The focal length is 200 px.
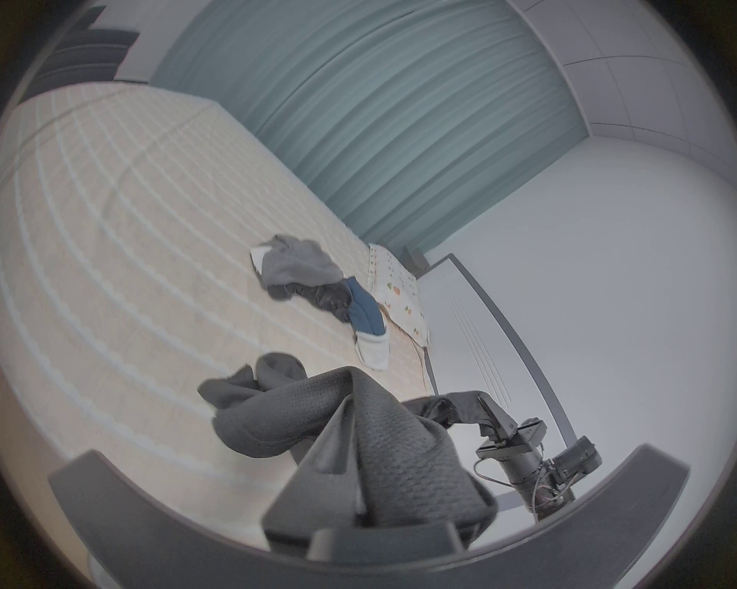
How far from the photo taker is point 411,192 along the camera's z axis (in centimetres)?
146.2

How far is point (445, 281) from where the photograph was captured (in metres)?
1.28

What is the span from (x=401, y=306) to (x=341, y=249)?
1.351ft

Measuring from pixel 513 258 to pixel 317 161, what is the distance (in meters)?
1.50

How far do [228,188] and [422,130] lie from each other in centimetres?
137.9

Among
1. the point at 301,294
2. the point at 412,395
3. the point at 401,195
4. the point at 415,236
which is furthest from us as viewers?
the point at 415,236

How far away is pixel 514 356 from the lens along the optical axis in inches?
26.44

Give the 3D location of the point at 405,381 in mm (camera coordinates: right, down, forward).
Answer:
(143, 334, 708)

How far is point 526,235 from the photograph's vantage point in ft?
3.37

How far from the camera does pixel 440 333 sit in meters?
1.03

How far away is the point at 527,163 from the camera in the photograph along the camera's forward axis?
1.23 m

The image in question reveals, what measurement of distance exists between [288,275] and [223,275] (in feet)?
0.47

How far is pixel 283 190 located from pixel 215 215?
1.662 ft

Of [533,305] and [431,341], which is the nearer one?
[533,305]

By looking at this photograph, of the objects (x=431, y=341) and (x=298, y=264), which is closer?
(x=298, y=264)

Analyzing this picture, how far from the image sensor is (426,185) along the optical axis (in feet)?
4.68

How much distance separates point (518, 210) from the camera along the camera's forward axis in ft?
3.97

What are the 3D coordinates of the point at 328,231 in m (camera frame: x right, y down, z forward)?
(-0.198, -0.321, 0.986)

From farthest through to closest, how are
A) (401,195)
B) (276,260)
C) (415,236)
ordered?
(415,236)
(401,195)
(276,260)

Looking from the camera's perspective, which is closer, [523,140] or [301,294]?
[301,294]

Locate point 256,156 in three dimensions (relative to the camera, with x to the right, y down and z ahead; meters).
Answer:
(-0.564, -0.698, 0.809)

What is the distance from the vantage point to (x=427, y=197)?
1.49 meters

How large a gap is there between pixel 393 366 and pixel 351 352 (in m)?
0.21
